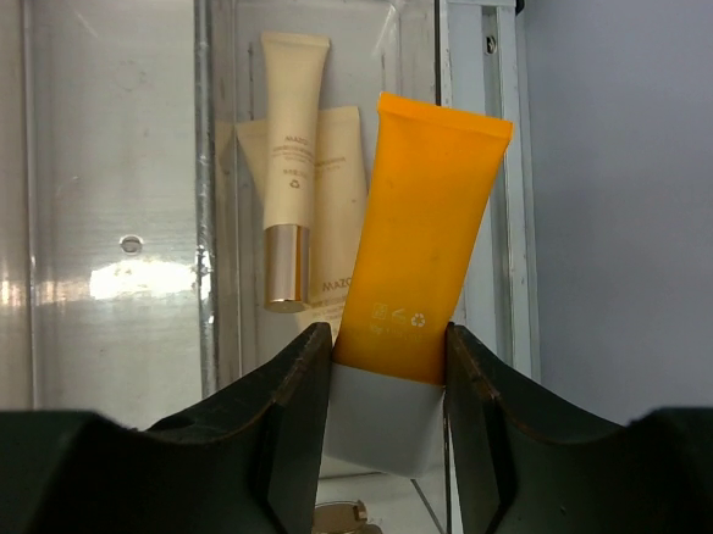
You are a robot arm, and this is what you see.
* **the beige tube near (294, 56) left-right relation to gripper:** Left.
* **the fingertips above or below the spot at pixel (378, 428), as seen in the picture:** Above.
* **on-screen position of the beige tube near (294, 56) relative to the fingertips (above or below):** Above.
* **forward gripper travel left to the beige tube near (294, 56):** 12.6 centimetres.
